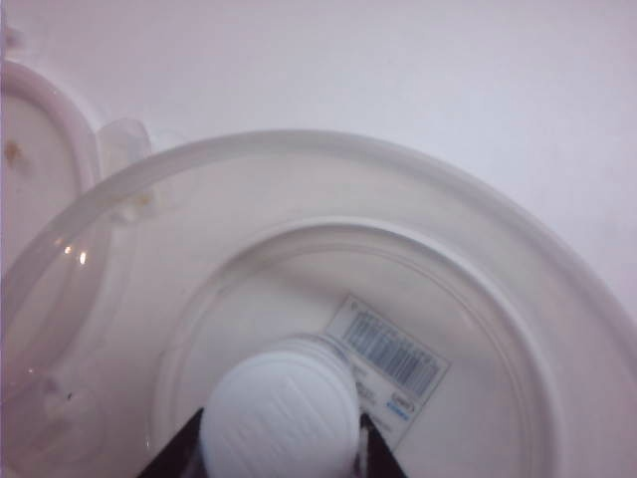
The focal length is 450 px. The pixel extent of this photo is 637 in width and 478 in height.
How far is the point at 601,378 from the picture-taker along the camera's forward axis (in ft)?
0.452

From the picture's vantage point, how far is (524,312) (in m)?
0.146

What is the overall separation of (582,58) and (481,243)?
70mm

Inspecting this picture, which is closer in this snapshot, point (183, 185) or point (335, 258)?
point (335, 258)

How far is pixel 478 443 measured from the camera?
0.144 metres

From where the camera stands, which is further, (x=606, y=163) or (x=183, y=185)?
(x=183, y=185)

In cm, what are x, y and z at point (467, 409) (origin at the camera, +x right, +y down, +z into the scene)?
(4.6, 5.5, 14.6)

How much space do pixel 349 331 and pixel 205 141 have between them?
95 mm

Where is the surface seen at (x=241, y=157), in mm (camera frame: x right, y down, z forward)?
(-33, -32, 179)

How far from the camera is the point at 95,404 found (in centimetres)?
18.2

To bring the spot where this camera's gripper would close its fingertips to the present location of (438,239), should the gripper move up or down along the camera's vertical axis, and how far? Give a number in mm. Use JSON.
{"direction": "up", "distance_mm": 37}

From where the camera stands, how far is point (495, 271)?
0.149 meters

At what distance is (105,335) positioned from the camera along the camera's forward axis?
185 millimetres

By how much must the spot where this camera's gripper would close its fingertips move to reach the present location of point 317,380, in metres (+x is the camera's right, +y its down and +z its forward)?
(0.007, -0.006, 0.002)

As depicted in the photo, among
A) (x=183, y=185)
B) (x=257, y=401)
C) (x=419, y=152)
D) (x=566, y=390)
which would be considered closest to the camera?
(x=257, y=401)

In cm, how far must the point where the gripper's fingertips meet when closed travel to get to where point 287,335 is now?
6.9

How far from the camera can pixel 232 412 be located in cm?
9.4

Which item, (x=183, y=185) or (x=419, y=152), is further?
(x=183, y=185)

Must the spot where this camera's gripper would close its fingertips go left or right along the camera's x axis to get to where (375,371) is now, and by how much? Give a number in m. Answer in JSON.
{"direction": "right", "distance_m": 0.027}

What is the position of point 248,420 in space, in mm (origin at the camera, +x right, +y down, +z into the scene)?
(-16, 38, 94)

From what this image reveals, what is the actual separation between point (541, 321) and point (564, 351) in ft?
0.036

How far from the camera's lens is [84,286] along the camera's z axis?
0.609ft

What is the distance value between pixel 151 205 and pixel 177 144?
0.027 m

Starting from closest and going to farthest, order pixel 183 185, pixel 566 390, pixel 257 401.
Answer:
pixel 257 401 < pixel 566 390 < pixel 183 185

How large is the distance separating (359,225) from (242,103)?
0.231 ft

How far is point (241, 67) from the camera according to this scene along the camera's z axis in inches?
7.27

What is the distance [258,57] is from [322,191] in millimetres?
63
